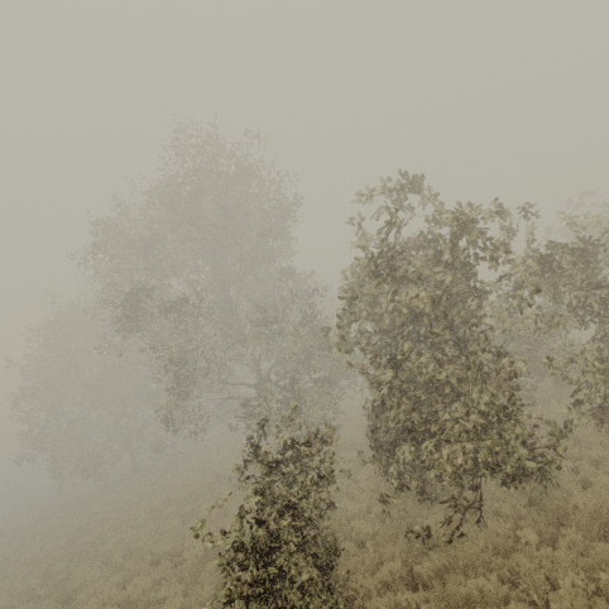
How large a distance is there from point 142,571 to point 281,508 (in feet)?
30.1

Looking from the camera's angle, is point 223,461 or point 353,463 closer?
point 353,463

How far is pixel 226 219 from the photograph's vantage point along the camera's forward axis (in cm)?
1965

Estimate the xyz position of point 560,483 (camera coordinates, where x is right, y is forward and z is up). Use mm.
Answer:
(5741, 9054, -4019)

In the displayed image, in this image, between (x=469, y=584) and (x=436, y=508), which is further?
(x=436, y=508)

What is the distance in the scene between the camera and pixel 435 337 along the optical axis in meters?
8.40

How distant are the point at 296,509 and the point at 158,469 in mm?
32478

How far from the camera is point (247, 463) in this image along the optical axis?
7.90m

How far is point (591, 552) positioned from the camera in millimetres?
6561

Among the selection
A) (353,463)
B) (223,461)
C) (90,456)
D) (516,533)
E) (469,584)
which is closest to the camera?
(469,584)

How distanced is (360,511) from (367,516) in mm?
244

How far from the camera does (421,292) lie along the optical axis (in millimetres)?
7178

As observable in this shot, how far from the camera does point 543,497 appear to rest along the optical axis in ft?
28.4

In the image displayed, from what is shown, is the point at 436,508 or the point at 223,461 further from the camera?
the point at 223,461

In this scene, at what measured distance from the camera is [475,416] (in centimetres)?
675

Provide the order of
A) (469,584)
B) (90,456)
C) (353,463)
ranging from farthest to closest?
(90,456), (353,463), (469,584)

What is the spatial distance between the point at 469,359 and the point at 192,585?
9728 millimetres

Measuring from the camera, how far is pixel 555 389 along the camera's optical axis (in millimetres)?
15467

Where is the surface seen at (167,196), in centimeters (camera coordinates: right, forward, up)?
(-684, 2017, 537)

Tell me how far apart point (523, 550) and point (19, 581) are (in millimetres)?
19917

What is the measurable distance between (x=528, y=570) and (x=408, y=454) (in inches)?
98.7

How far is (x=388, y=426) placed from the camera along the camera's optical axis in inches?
414
